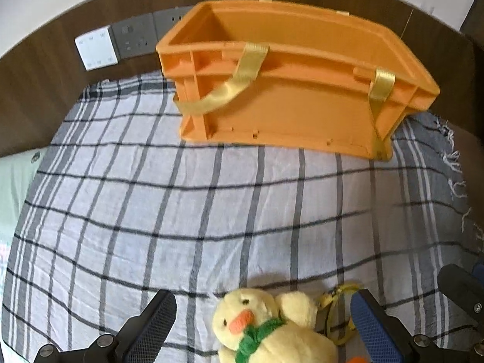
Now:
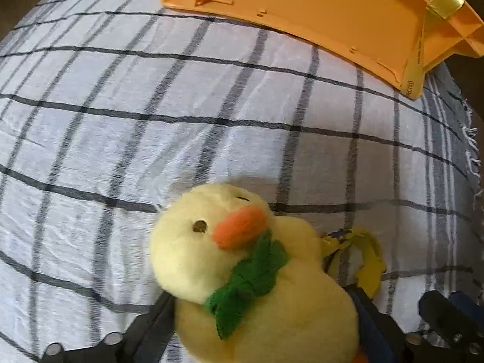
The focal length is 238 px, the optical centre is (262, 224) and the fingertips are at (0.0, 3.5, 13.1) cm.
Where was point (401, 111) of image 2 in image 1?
[376, 178]
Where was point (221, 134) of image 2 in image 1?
[250, 243]
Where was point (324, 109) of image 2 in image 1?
[313, 204]
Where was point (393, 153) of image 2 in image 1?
[371, 218]
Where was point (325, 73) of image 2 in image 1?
[311, 171]
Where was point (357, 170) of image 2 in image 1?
[342, 243]
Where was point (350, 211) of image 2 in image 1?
[341, 273]
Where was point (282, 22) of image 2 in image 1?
[272, 137]
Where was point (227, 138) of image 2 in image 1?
[254, 245]
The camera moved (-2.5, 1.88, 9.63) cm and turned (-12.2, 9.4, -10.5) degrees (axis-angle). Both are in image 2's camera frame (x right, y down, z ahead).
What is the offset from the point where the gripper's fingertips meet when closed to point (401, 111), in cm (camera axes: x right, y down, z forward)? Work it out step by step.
Match in image 1: (376, 178)
Lens distortion: too large to triangulate
Depth ≈ 19.7 cm
Right of the camera ≈ 14.5 cm
Down from the camera ≈ -11.8 cm
Offset = (right, down, depth) - fingertips = (14.5, -11.8, 19.7) - (0.0, 3.5, 13.1) = (14.5, -15.3, 6.6) cm
If I closed now, would that point be between the fingertips? no
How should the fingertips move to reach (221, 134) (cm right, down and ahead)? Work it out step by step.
Match in image 1: (250, 243)
Lens distortion: too large to triangulate
Depth ≈ 13.9 cm
Right of the camera ≈ -2.5 cm
Down from the camera ≈ -5.6 cm
Offset = (right, down, depth) - fingertips = (-2.5, -5.6, 13.9) - (0.0, 3.5, 13.1) = (-2.5, -9.1, 0.8) cm
If I closed now, would that point be between the fingertips? no
